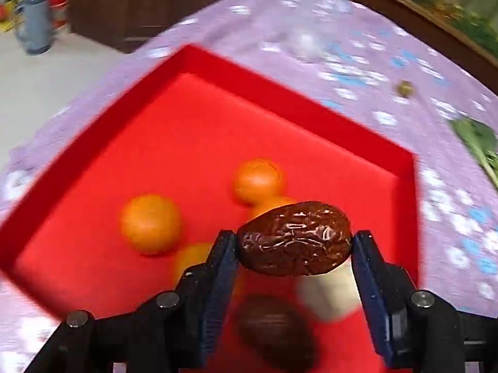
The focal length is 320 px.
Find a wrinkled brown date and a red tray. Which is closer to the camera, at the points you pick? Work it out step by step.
Wrinkled brown date: at (306, 237), depth ≈ 11.0 cm
Red tray: at (178, 135), depth ≈ 22.7 cm
Comparison: 11.0 < 22.7
Closer: wrinkled brown date
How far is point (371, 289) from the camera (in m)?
0.09
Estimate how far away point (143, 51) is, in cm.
27.7
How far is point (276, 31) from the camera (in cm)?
40.6
